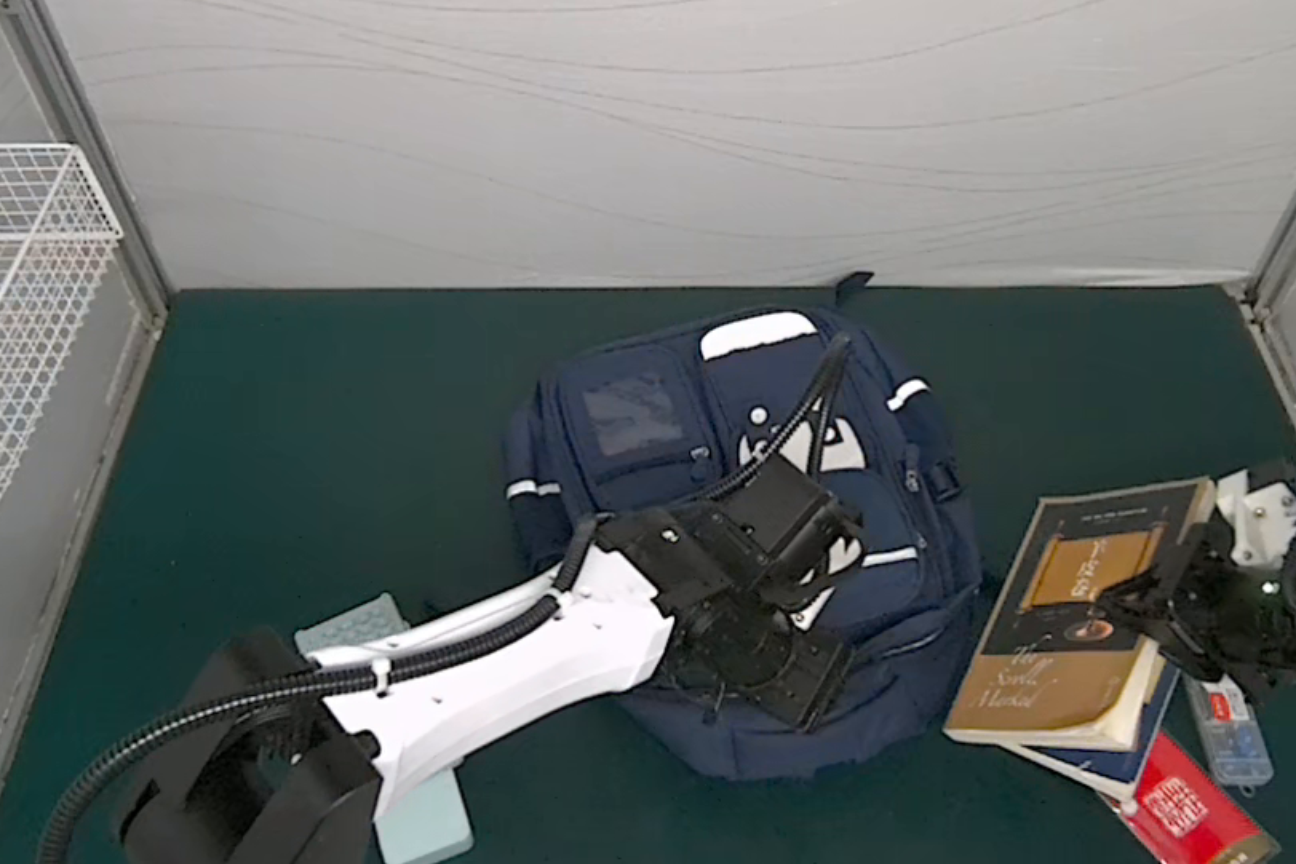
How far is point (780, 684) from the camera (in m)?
0.746
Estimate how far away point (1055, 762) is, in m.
0.903
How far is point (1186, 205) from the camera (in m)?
1.191
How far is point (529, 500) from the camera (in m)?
1.035
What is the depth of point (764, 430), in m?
1.049
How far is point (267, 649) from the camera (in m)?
0.481
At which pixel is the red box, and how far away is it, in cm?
(1210, 844), 86.1 cm
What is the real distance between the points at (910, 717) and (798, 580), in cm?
24.7
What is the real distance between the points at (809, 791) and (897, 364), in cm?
40.3
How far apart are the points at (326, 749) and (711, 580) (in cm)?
21.1
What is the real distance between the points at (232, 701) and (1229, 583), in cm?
54.9
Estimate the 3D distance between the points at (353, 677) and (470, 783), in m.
0.452
